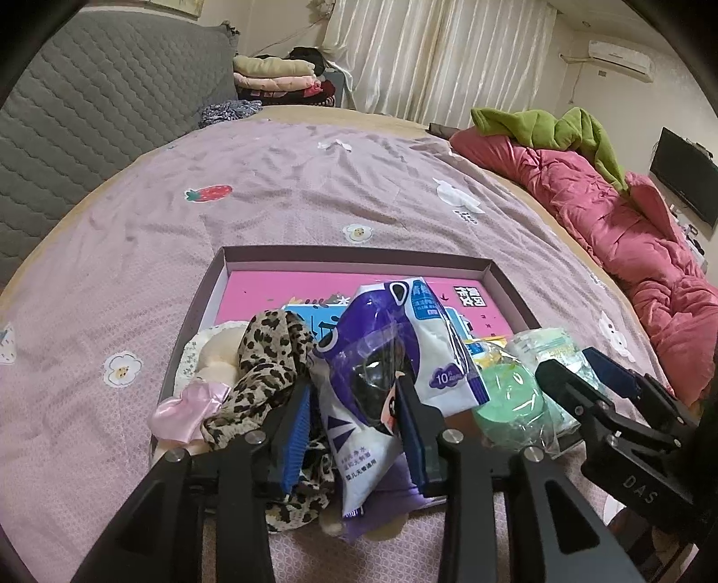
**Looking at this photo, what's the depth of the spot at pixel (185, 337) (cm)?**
The spot at pixel (185, 337) sits about 16.9 cm away.

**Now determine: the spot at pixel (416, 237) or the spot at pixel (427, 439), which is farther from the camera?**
The farther one is the spot at pixel (416, 237).

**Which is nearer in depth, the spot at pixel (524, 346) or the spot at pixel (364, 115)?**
The spot at pixel (524, 346) is in front.

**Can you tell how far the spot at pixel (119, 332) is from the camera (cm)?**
Looks like 17.3 cm.

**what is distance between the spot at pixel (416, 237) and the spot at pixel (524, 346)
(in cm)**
The distance is about 21.1 cm.

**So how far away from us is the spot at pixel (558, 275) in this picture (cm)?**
34.6 cm or so.

